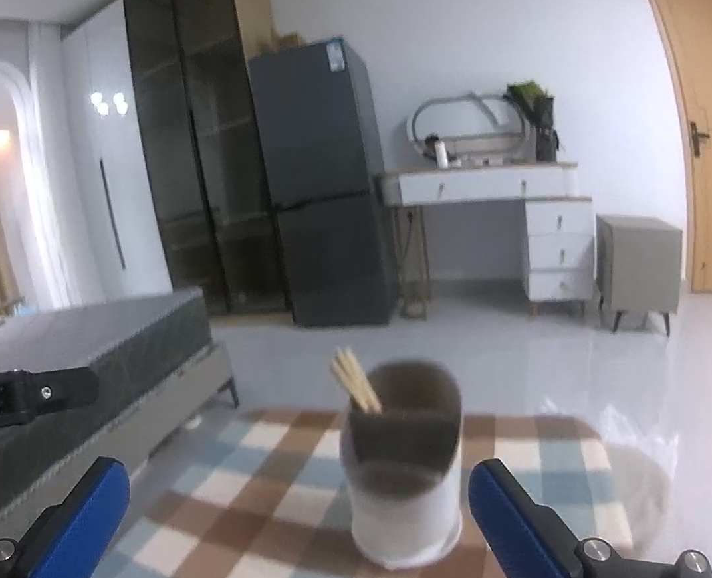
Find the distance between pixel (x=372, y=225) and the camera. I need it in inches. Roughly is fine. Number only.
74

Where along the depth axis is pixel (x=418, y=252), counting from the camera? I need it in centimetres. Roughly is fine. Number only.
230

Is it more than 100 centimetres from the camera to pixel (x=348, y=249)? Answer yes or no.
yes

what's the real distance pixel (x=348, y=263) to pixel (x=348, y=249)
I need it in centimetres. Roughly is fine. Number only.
7

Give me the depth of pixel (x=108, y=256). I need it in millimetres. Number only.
2429

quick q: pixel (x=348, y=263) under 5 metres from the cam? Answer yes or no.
yes

